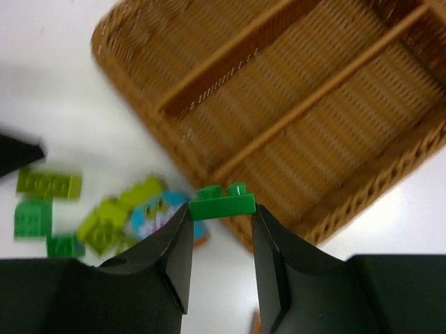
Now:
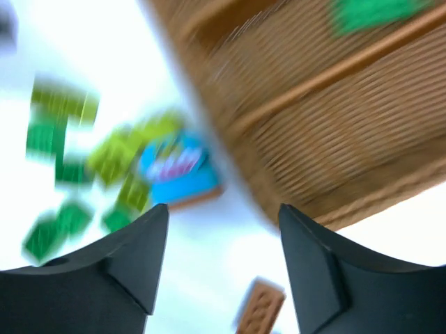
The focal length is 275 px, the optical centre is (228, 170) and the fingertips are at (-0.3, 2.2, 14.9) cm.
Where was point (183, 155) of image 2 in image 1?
[169, 213]
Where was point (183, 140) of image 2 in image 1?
[165, 201]
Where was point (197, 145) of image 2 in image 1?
[179, 202]
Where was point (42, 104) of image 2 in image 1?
[28, 191]
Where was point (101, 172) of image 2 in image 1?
[93, 242]
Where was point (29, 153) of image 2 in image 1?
[18, 241]
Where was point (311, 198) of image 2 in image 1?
[287, 226]
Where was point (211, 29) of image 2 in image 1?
[174, 107]
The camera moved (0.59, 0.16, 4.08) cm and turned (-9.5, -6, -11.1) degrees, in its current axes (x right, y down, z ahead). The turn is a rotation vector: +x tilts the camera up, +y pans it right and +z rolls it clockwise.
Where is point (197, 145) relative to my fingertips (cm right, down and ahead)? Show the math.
Match in image 1: (179, 202)
Lens distortion: small, but the shift is too small to rely on once the turn is undone
Estimated depth ≈ 24.7 cm
Right of the camera = (x - centre x) × depth / focal length = (197 - 228) × 24.7 / 275 = -2.8 cm
Down from the camera = (y - centre y) × depth / focal length = (145 - 170) × 24.7 / 275 = -2.2 cm
Offset = (right, down, depth) - fingertips = (-2.8, -2.2, 24.7) - (-0.3, 2.2, 14.9) = (-2.5, -4.4, 9.8) cm
Is that point where the fingertips would close? no
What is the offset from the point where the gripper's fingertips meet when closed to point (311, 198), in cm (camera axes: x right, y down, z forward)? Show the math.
Match in image 1: (287, 226)
Lens distortion: small
Without the rotation = (287, 226) rotated by (9.5, 6, 11.1) degrees = (308, 194)
Shift in y = 194 - 198 = -4 px, too small to triangulate
Estimated depth ≈ 25.2 cm
Right of the camera = (x - centre x) × depth / focal length = (311 - 228) × 25.2 / 275 = 7.6 cm
Down from the camera = (y - centre y) × depth / focal length = (198 - 170) × 25.2 / 275 = 2.6 cm
Offset = (right, down, depth) - fingertips = (7.6, 2.6, 25.2) - (-0.3, 2.2, 14.9) = (7.9, 0.4, 10.3) cm
Is that point where the fingertips would close? no
